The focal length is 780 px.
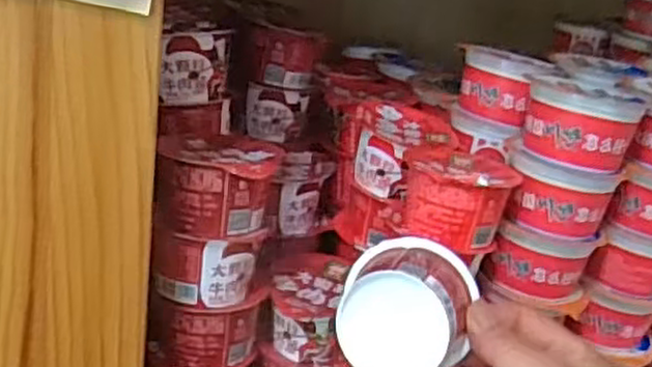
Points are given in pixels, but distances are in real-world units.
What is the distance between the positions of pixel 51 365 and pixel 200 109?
180 mm

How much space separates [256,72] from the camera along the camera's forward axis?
551 mm

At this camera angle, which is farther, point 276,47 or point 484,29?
point 484,29

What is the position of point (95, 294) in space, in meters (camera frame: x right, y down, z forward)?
(-0.107, 0.052, 0.361)

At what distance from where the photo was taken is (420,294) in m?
0.348

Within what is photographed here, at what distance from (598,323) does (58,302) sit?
345 mm

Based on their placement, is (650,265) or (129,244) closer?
(129,244)

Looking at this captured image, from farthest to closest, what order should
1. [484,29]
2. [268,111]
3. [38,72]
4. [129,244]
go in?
1. [484,29]
2. [268,111]
3. [129,244]
4. [38,72]

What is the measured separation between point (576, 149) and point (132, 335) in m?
0.261

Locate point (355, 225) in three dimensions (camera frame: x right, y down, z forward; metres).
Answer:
(0.020, 0.028, 0.523)

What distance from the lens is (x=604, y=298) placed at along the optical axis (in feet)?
1.669

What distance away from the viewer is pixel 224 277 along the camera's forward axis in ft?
1.352

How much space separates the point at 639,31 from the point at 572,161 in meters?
0.340

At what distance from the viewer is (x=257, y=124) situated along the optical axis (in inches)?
22.38

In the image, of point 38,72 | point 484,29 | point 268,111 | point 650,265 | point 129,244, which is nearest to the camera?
point 38,72

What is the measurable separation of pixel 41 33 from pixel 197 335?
0.182 meters

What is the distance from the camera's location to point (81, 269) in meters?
0.355

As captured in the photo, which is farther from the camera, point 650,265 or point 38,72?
point 650,265

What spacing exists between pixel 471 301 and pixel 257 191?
123 millimetres

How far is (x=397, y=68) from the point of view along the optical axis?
66.5 centimetres

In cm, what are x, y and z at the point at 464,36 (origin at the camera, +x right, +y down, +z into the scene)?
(16.8, -17.8, 94.2)

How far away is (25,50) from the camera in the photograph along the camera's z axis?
319 mm

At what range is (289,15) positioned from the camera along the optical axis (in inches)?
25.13
